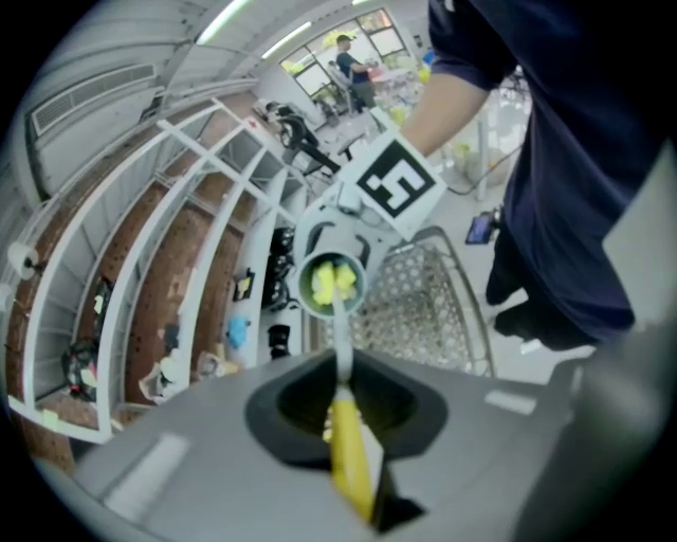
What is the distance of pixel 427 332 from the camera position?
1.414ft

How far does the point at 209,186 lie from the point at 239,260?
3.452 feet

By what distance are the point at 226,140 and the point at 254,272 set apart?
1.414 m

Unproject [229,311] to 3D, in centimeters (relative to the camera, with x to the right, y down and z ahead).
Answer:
(-100.1, 36.8, 124.7)

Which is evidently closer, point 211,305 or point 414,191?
point 414,191

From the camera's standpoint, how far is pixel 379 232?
18.0cm

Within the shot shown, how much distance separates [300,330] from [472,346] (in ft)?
3.938

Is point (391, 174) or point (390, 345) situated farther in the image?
point (390, 345)

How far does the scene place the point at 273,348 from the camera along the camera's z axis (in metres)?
1.242

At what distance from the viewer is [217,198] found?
1.550 m

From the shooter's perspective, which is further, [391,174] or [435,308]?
[435,308]

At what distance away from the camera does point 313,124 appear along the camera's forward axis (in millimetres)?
3743

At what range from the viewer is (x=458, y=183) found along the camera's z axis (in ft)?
4.047

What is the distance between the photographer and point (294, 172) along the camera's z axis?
6.781 ft

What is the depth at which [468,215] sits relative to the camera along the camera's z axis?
1.144 m

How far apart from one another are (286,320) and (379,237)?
1.406 meters

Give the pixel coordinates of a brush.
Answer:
[347,445]

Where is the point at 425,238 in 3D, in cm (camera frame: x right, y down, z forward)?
(32.0, -12.1, 54.8)
